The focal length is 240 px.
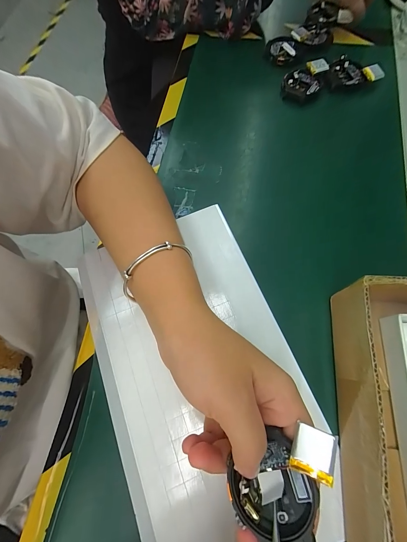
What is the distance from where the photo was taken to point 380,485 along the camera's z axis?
0.145m

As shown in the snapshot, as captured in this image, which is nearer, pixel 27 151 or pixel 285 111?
pixel 27 151

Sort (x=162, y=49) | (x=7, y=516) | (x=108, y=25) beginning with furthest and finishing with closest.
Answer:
(x=108, y=25) > (x=162, y=49) > (x=7, y=516)

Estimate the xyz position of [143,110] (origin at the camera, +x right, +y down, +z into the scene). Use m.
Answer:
(-0.139, -0.374, 0.566)

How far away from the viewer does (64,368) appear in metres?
0.290

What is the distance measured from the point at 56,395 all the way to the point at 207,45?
52.7 cm

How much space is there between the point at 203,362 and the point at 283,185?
499 millimetres

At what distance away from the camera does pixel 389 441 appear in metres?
0.192

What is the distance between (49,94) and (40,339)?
222 millimetres

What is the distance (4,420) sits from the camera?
0.675 feet

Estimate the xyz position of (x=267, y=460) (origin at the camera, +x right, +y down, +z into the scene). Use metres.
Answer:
(0.038, 0.112, 0.144)

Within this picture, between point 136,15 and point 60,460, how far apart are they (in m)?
0.549

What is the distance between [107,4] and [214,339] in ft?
1.927

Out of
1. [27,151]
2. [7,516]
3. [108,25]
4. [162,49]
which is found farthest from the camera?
[108,25]

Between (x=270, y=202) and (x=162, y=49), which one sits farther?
(x=270, y=202)

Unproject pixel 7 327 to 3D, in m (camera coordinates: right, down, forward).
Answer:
(-0.160, 0.046, 0.199)

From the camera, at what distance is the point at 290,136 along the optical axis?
0.417 meters

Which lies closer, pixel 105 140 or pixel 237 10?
pixel 105 140

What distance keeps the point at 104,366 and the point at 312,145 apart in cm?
49.1

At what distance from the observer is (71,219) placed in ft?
0.817

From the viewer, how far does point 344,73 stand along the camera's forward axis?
0.323 m

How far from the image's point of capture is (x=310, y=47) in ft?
1.115

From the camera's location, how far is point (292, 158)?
47.3 cm
